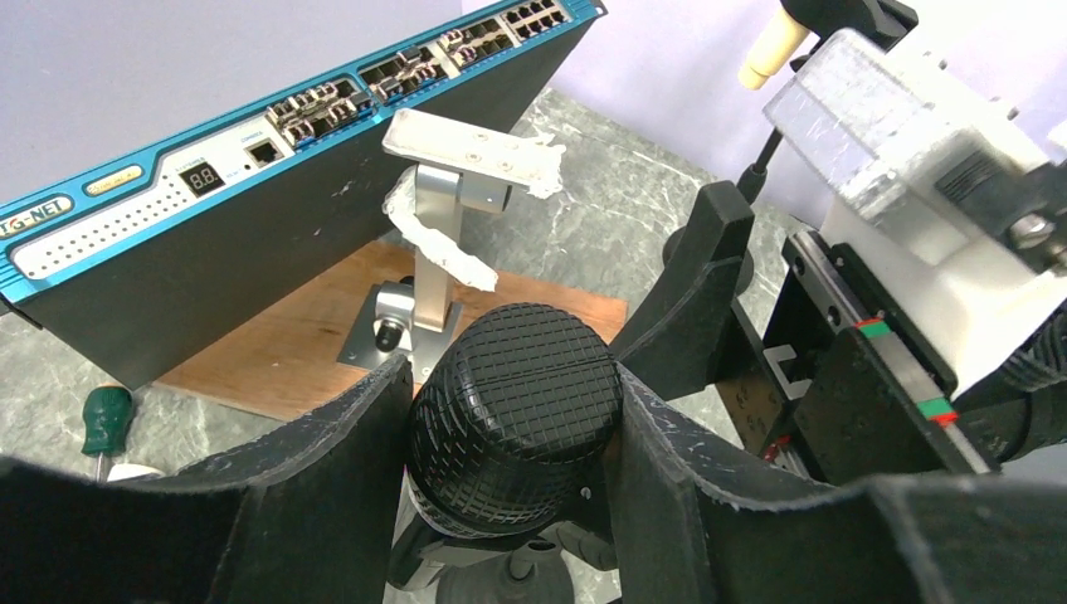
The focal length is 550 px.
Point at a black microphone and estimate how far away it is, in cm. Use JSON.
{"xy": [516, 408], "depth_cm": 10.5}
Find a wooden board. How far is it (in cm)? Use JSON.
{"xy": [272, 371], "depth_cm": 51.2}
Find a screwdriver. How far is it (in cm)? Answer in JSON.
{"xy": [108, 402], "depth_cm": 46.2}
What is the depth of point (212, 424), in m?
0.49
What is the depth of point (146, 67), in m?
0.56
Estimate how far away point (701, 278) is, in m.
0.18
